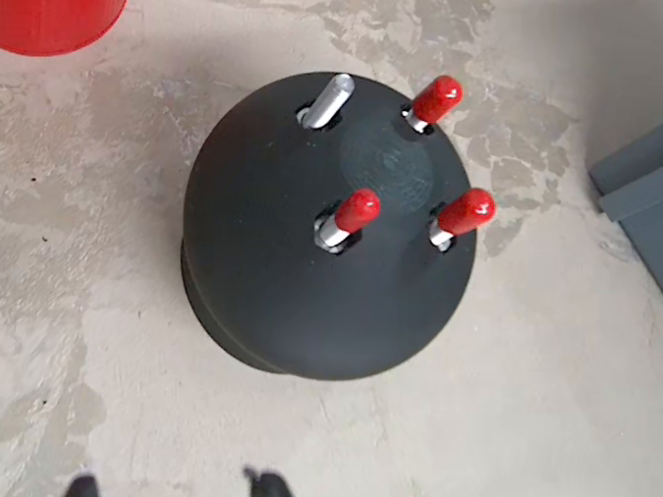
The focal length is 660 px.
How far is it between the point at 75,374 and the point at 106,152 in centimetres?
10.3

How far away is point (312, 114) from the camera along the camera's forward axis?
23.8cm

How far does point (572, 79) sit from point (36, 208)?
0.351m

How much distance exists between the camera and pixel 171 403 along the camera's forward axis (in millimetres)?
299

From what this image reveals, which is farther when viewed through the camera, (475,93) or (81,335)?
(475,93)

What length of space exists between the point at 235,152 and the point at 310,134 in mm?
30

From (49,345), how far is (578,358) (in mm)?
274

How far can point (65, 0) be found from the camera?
287 mm

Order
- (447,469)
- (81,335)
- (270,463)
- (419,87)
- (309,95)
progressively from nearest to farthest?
(309,95)
(81,335)
(270,463)
(447,469)
(419,87)

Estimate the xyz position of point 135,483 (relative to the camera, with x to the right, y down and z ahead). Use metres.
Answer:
(-0.085, 0.091, 0.284)

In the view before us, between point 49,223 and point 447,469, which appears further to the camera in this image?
point 447,469

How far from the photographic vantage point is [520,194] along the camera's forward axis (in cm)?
41.9

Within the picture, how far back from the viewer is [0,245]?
0.285 meters

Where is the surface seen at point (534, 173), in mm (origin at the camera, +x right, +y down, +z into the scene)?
(116, -46, 430)

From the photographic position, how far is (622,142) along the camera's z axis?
465mm

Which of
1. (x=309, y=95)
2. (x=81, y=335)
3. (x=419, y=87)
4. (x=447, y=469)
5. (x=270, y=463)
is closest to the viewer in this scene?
(x=309, y=95)

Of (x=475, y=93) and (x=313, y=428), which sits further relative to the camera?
(x=475, y=93)

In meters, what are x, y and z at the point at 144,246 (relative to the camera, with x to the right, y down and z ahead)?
(-0.092, -0.001, 0.313)

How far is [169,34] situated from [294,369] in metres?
0.197

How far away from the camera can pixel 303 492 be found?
31.4 centimetres

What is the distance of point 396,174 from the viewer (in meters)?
0.238

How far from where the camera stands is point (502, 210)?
0.410m

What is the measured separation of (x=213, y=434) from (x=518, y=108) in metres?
0.269
